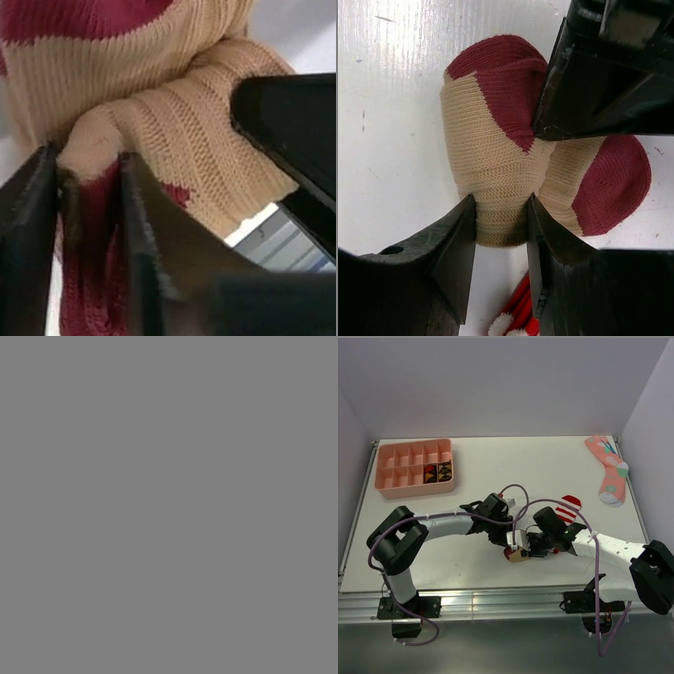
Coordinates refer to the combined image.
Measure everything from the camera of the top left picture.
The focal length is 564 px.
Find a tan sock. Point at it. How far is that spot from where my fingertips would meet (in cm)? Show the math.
Where the fingertips would meet: at (90, 162), depth ~ 14.9 cm
Tan sock: at (128, 55), depth ~ 14.7 cm
Forward = object depth - fingertip depth = 14.7 - 14.9 = -0.2 cm
Right of the fingertips ~ 1.0 cm
Down from the fingertips ~ -2.8 cm
Distance = sqrt(forward**2 + right**2 + down**2) = sqrt((-0.2)**2 + 1.0**2 + (-2.8)**2) = 3.0 cm
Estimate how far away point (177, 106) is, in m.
0.151
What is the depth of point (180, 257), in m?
0.081
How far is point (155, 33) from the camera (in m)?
0.148
